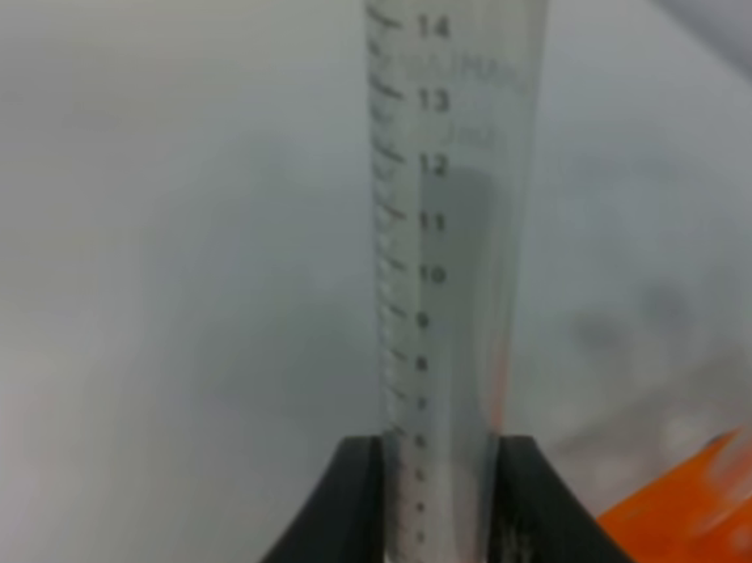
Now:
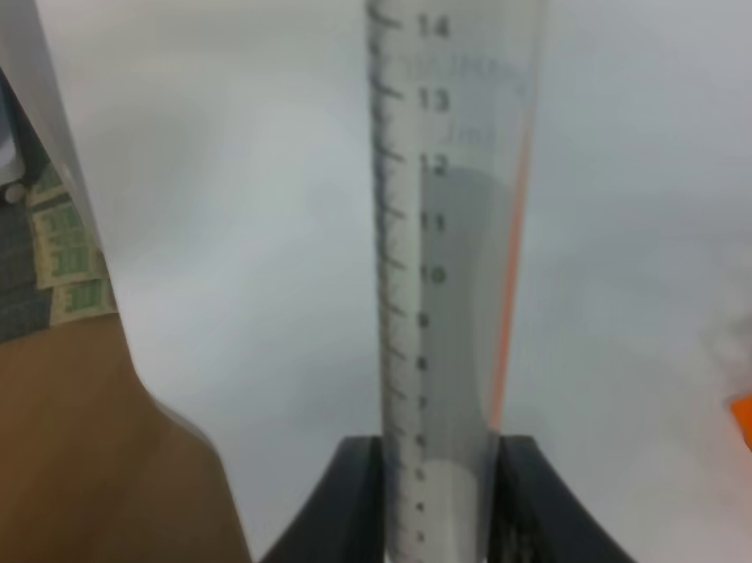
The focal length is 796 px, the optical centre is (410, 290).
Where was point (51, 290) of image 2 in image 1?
out of view
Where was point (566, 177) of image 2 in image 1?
[183, 317]
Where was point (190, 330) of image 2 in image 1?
out of view
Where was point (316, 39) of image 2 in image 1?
out of view
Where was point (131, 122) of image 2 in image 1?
out of view
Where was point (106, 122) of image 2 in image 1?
out of view
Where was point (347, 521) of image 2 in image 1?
on the gripper
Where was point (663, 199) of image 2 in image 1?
[312, 337]
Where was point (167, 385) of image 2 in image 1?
out of view
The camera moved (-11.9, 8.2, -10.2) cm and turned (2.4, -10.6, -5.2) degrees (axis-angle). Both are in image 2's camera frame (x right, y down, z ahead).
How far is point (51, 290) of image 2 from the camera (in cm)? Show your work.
Match in image 1: out of view, so can't triangulate
Estimated depth ~ 117.8 cm
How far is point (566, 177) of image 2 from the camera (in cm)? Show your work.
Match in image 1: (183, 317)
Lens distortion: small
Without the rotation = (183, 317) rotated by (-2.4, 10.6, 5.2) degrees = (333, 336)
Disparity in x = 333 - 566 = -233 px
Pixels from centre = 333 - 410 = -77 px
Depth = (focal length * move right - pixels from centre * move ahead) / disparity = (796 * (-11.9) - (-77) * (-10.2)) / (-233) = (-9472.4 - 785.4) / (-233) = -10257.8 / (-233) = 44.0 cm
